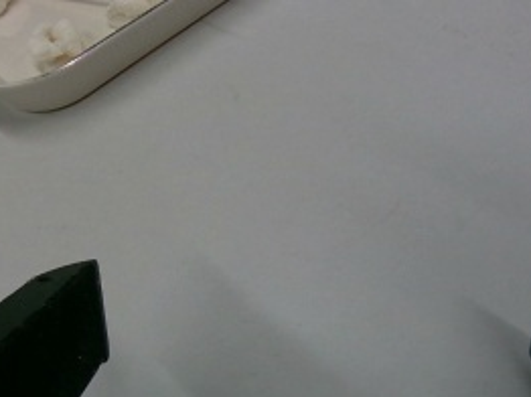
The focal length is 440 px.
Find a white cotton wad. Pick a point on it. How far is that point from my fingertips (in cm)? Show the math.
Where the fingertips would meet: at (311, 268), depth: about 11.2 cm
White cotton wad: at (57, 43), depth: about 18.7 cm
Forward = object depth - fingertip depth = 18.7 - 11.2 = 7.5 cm
Right of the fingertips: about -10.3 cm
Down from the fingertips: about -9.2 cm
Straight-line distance = sqrt(forward^2 + right^2 + down^2) = sqrt(7.5^2 + (-10.3)^2 + (-9.2)^2) = 15.7 cm
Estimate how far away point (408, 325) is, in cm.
10.9
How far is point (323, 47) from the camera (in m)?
0.176
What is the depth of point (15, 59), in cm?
20.0
